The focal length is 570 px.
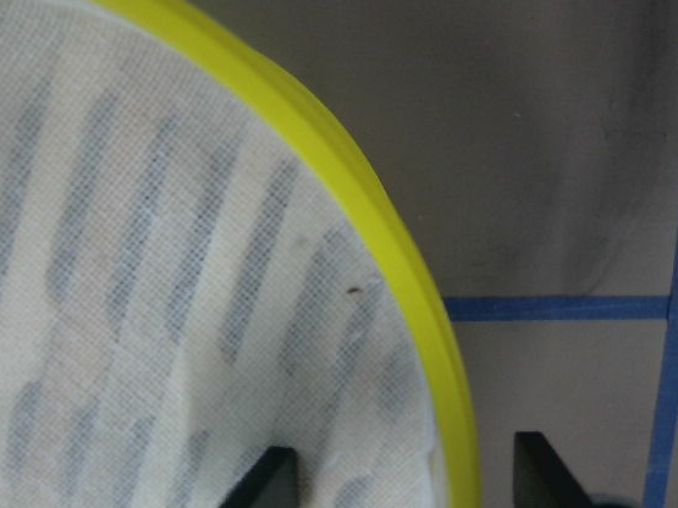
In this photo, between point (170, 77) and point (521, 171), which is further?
point (521, 171)

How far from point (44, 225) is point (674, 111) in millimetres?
208

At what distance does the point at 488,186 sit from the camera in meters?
0.210

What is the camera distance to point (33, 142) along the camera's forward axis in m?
0.125

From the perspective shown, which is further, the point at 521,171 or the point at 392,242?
the point at 521,171

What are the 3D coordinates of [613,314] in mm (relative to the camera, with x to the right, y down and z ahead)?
(109, 24, 220)

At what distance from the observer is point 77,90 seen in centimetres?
12.2

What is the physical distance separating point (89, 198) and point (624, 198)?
18.3cm

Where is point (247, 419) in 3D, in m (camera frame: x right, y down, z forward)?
(-0.023, 0.042, 0.146)

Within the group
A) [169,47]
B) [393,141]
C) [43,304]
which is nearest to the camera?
[169,47]

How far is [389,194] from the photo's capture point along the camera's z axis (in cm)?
21.0

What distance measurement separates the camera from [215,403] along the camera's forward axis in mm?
145

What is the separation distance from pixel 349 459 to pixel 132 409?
0.189 ft

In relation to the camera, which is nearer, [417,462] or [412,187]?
[417,462]

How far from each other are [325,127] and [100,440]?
0.100 meters

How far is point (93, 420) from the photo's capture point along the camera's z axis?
0.490ft

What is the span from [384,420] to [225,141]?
0.084 m

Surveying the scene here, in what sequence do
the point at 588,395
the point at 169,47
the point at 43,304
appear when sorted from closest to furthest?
the point at 169,47, the point at 43,304, the point at 588,395

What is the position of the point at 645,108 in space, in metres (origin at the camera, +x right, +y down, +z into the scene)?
(0.112, -0.053, 0.203)

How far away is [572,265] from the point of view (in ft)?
0.709

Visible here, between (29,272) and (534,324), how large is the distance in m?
0.175

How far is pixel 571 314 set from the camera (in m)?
0.221

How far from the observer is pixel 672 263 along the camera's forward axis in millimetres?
215
